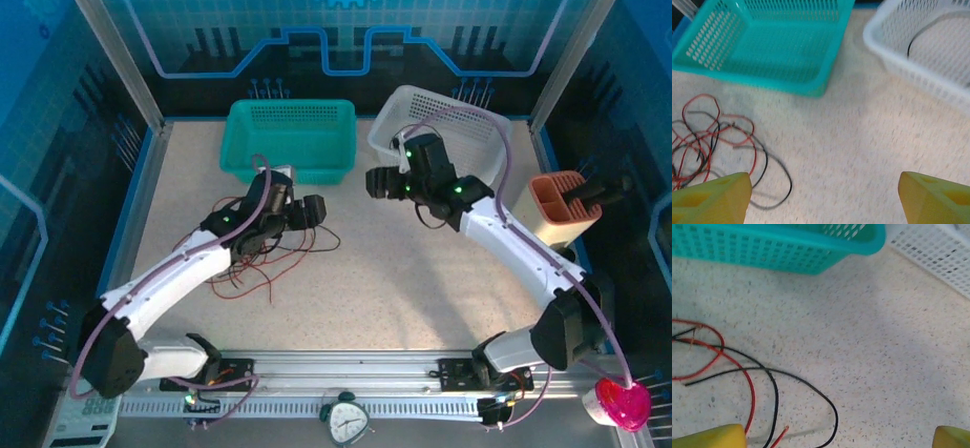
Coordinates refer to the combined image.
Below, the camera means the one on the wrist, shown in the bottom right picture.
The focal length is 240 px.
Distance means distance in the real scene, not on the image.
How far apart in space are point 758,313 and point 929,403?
0.867 ft

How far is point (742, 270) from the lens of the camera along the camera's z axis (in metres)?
0.30

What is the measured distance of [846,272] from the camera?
1.169 ft

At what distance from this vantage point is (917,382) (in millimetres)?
335

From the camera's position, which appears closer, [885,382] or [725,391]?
[725,391]

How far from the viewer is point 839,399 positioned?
289 mm

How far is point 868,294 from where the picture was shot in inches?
14.06

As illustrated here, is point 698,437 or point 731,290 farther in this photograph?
point 731,290

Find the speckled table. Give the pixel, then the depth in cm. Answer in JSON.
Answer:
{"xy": [897, 362], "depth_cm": 33.5}

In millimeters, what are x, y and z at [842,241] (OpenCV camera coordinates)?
(21, -89, 229)

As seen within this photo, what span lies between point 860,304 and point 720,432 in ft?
0.95

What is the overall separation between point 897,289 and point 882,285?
0.03 m

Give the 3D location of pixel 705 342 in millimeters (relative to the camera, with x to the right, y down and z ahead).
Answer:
(-122, 7, 261)

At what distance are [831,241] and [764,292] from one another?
0.381 ft

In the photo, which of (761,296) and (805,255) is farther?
(761,296)

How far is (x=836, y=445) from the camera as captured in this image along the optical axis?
0.27 meters

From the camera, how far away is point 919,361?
1.147ft

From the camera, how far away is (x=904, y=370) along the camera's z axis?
0.34 m
